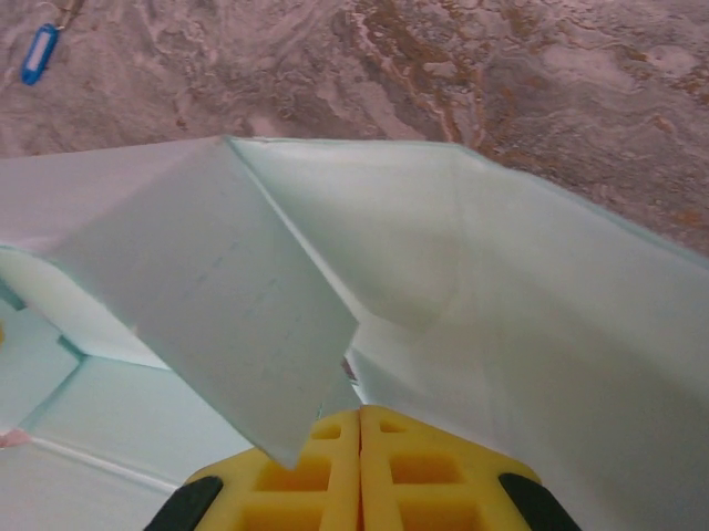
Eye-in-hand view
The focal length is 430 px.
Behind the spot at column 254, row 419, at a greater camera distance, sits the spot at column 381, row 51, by 15.1 cm.
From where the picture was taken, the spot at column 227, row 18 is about 26.3 cm away.
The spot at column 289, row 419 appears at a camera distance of 7.6 cm.
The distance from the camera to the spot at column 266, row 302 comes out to 8.0 cm.
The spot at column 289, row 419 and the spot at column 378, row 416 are 1.9 cm apart.
